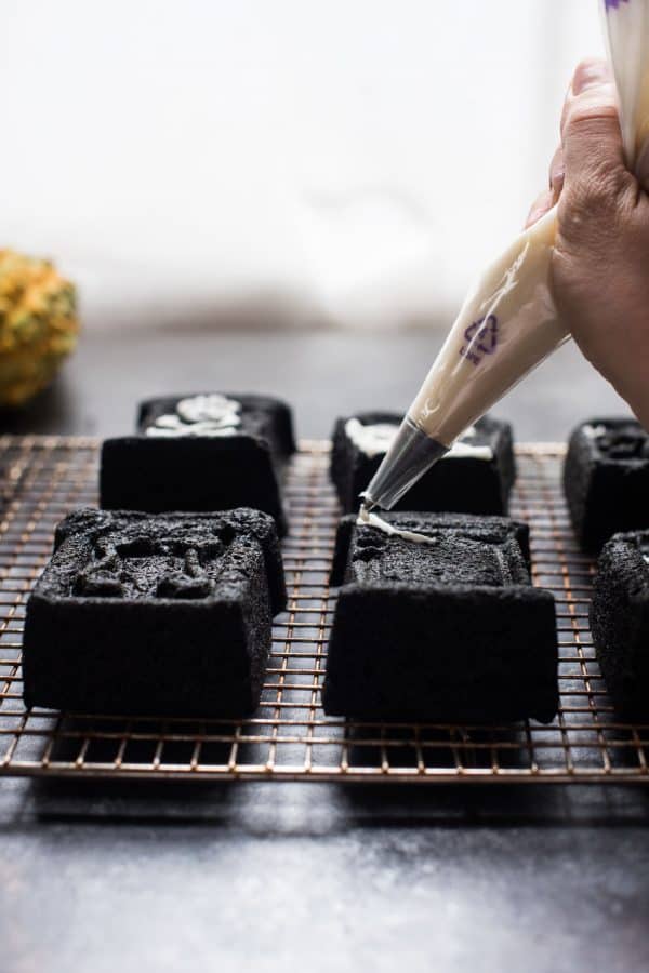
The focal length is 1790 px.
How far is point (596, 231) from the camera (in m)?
0.455
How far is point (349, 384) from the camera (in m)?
0.735
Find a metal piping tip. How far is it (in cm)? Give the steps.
Position in the image: (402, 466)
Endpoints: (370, 508), (426, 436)
Size in pixels = sqrt((426 - 370)^2 + (508 - 436)^2) = 91 px
Real size ≈ 2.6 cm
Depth = focal length * real size / size in pixels = 1790 * 2.6 / 91 = 51.1 cm
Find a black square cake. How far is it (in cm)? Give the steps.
Position in the image: (155, 613)
Endpoints: (23, 650), (282, 578)
Size in pixels = sqrt((282 - 23)^2 + (650 - 578)^2) = 269 px
Real size ≈ 7.2 cm
Depth = focal length * real size / size in pixels = 1790 * 7.2 / 269 = 47.9 cm
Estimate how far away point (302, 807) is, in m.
0.453
